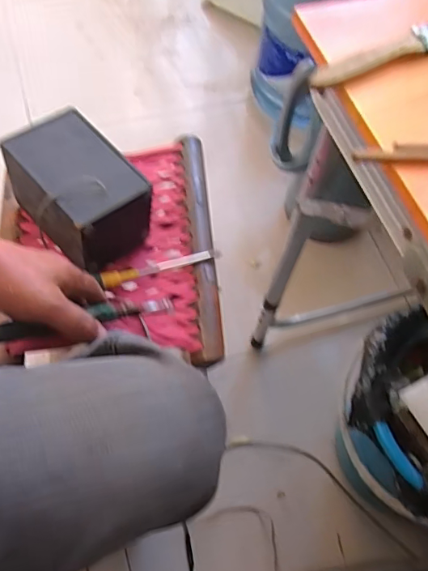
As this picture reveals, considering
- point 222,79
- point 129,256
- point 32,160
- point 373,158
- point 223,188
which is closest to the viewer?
point 373,158

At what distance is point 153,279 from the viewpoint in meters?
0.553

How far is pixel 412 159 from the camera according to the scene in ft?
1.035

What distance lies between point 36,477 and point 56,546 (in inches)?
1.95

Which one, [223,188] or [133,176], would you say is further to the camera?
[223,188]

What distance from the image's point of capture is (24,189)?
0.537 meters

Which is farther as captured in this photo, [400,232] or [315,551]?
[315,551]

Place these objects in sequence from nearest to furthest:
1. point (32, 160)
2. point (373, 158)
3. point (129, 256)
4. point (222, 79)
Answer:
point (373, 158) → point (32, 160) → point (129, 256) → point (222, 79)

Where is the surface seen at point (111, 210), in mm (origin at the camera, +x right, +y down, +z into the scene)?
(-104, -72, 493)

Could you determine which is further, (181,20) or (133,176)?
(181,20)

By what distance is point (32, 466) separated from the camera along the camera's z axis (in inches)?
10.77

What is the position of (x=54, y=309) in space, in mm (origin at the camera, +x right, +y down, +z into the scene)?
(-129, 21, 383)

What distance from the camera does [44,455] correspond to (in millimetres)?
276

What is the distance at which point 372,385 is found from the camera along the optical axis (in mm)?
543

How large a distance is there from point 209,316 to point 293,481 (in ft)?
1.142

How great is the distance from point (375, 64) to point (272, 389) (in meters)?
0.563

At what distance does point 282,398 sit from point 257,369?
6.8 cm

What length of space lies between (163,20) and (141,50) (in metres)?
0.085

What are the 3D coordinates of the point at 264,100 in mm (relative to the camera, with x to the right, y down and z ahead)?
(107, -391, 1100)

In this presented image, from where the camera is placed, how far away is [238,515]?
68.7cm

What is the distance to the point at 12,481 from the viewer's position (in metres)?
0.270

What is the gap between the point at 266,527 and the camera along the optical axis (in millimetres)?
681

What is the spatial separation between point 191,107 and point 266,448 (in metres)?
0.755
